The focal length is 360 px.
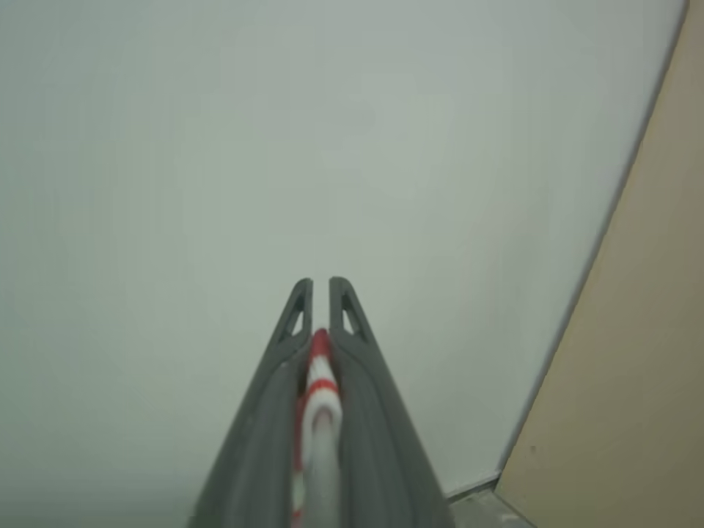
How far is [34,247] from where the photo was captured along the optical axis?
0.320 metres

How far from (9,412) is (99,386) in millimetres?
89

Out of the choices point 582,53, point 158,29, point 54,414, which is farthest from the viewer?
point 582,53

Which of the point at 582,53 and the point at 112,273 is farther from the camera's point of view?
the point at 582,53

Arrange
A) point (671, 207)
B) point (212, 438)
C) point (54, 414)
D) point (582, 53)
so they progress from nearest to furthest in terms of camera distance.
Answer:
1. point (54, 414)
2. point (212, 438)
3. point (582, 53)
4. point (671, 207)

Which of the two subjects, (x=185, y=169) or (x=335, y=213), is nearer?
(x=185, y=169)

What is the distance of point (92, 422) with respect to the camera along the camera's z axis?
387 mm

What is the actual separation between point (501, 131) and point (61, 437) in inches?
27.72

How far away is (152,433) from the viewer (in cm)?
43.9

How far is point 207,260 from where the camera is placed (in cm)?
41.9

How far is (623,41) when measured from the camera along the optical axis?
62.4 centimetres

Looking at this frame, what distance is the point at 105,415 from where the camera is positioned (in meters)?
0.396

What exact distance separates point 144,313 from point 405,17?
0.460 m

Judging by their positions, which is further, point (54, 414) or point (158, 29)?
point (54, 414)

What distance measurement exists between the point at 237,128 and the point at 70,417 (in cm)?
38.4

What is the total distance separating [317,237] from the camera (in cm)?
44.8

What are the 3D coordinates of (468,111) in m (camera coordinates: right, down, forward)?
(0.156, -0.207, 0.504)

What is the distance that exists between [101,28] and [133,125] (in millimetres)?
89

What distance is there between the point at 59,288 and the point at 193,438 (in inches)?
10.89

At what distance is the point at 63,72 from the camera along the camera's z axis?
30.9 cm

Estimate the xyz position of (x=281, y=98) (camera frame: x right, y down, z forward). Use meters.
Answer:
(-0.076, -0.177, 0.382)

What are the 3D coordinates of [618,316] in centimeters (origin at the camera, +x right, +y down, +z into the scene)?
(53.0, 10.5, 74.4)

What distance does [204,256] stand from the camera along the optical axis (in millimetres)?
415
